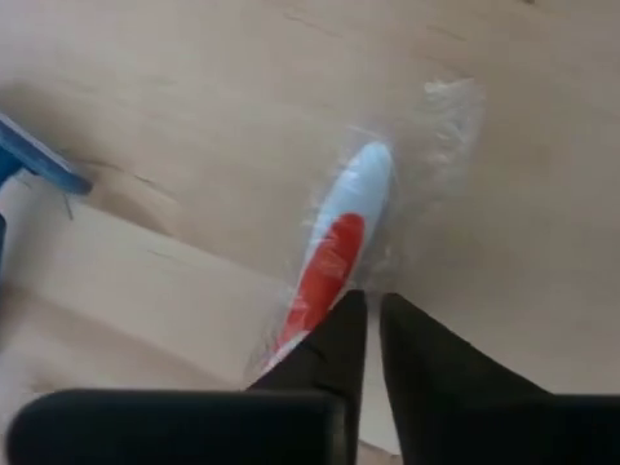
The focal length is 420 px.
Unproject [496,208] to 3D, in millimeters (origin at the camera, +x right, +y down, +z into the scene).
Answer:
(39, -5, 85)

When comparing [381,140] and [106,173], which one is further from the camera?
[106,173]

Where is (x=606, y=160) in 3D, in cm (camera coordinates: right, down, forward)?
(5.7, -1.4, 7.6)

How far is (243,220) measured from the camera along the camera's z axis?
104mm

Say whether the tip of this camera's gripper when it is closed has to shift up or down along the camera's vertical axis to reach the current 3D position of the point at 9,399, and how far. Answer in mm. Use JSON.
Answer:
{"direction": "down", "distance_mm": 43}

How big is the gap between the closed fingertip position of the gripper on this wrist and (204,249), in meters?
0.05

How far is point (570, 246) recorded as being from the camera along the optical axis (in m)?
0.08

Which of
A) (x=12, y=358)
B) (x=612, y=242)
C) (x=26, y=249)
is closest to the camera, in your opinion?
(x=612, y=242)

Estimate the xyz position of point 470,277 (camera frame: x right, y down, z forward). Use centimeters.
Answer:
(3.6, 1.0, 9.2)

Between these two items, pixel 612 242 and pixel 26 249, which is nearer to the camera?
pixel 612 242

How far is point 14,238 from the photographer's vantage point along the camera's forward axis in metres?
0.13

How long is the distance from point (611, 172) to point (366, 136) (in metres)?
0.05

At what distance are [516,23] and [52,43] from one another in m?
0.10

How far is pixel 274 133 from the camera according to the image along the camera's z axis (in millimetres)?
94

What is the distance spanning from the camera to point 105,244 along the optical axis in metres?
0.12

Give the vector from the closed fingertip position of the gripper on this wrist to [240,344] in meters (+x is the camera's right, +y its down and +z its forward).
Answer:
(-0.038, 0.012, 0.012)

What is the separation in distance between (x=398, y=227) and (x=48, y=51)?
0.09 meters

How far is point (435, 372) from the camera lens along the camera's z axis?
0.214ft

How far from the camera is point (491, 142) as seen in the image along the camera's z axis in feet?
0.27

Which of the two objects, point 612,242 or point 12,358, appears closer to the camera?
point 612,242

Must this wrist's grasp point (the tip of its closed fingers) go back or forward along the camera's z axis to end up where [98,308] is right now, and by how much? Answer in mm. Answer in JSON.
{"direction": "forward", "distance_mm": 22}

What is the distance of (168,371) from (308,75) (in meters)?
0.10

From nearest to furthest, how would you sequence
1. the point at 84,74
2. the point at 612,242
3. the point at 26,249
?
the point at 612,242 → the point at 84,74 → the point at 26,249

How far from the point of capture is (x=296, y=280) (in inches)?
4.19

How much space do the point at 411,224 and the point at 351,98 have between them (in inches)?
1.14

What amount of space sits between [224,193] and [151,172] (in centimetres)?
2.0

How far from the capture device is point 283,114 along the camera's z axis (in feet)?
0.30
